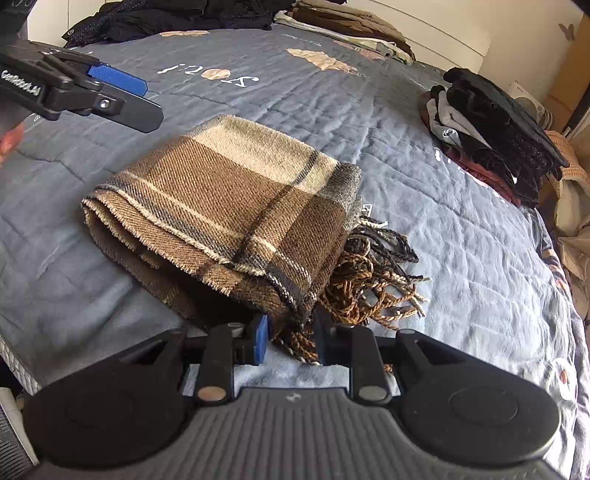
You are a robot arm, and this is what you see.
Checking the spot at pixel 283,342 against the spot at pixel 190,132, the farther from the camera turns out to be the spot at pixel 190,132.
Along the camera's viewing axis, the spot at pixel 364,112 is 46.1 cm out.
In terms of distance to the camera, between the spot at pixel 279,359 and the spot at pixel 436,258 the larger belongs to the spot at pixel 436,258.
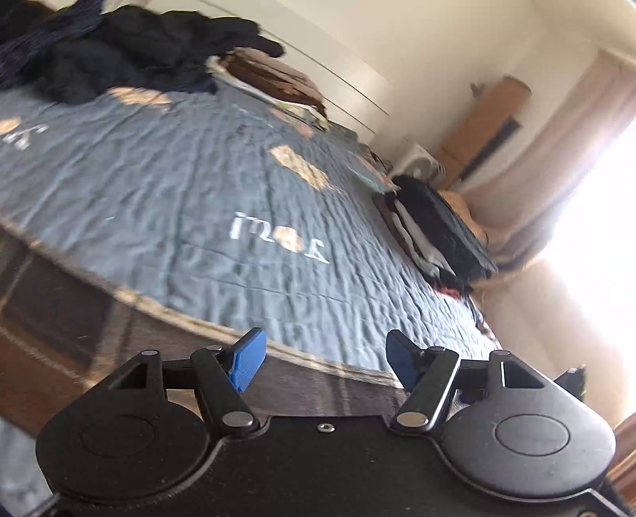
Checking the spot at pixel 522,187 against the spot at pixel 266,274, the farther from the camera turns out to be the spot at pixel 522,187.
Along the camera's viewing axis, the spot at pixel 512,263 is 141.2 cm out.
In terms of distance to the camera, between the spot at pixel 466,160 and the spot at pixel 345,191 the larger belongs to the spot at pixel 466,160.
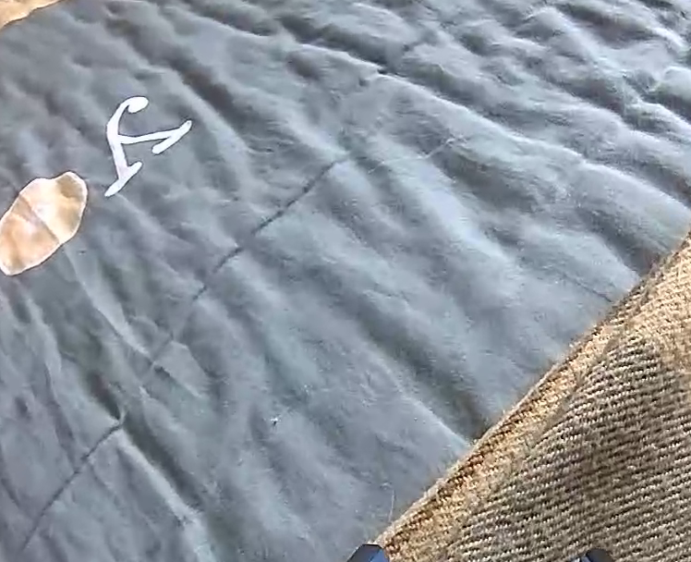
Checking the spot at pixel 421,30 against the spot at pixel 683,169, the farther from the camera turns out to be the spot at pixel 421,30.
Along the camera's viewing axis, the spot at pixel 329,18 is 35.1 cm out.
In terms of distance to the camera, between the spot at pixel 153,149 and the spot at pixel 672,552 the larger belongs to the spot at pixel 153,149.
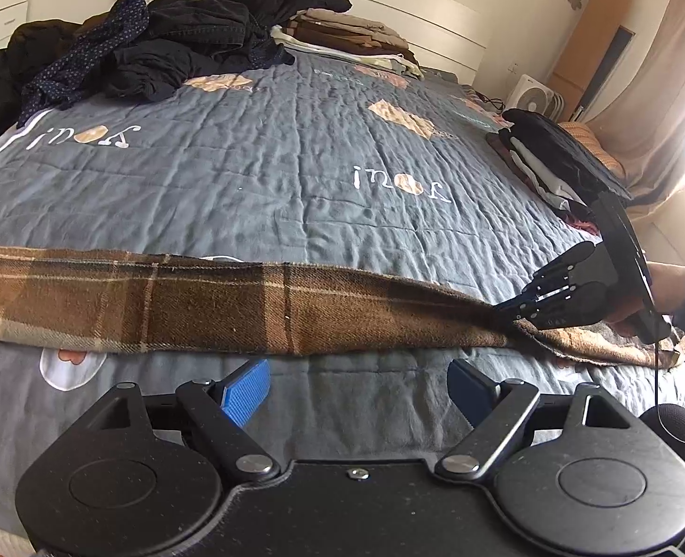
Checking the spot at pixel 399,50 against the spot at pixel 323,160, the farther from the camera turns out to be the spot at pixel 399,50.
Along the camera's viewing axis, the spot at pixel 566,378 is 38.8 cm out.
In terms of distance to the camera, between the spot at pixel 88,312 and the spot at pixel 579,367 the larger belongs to the spot at pixel 579,367.
